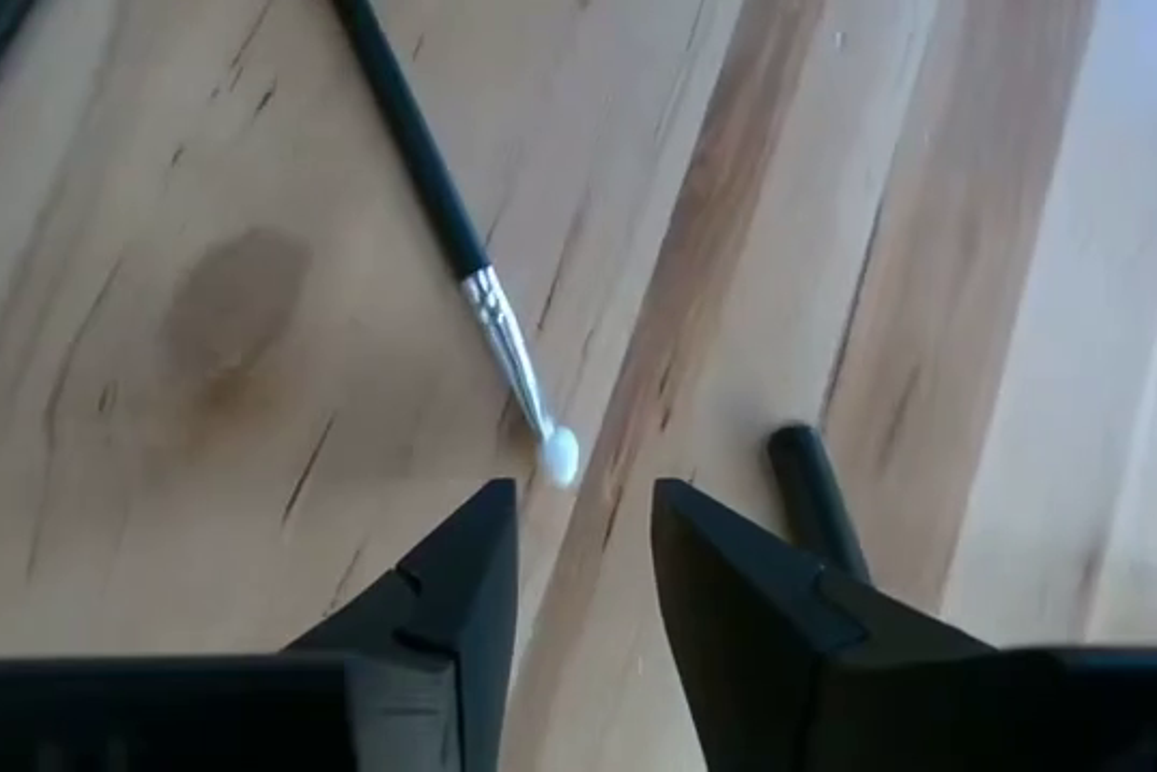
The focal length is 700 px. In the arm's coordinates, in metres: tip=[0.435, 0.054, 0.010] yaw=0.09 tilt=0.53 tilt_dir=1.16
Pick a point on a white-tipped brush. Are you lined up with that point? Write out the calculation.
White-tipped brush: pixel (452, 244)
Spot straight below the gripper: (564, 498)
Offset right in the image ≈ -0.021 m
Offset up in the image ≈ 0.044 m
Image right, in the arm's axes = (cos(yaw), sin(yaw)) = (cos(0.09), sin(0.09)) = (0.996, 0.090)
Image up, in the arm's axes = (-sin(yaw), cos(yaw)) = (-0.090, 0.996)
Move = offset right × image right + offset up × image up = -0.021 × (0.996, 0.090) + 0.044 × (-0.090, 0.996) = (-0.025, 0.042) m
Goal = tip + move = (0.435, 0.054) + (-0.025, 0.042) = (0.410, 0.096) m
Length of the move = √((-0.025)² + 0.042²) = 0.049 m
Lined up (within 0.02 m)? 0.049 ≥ 0.02, so no
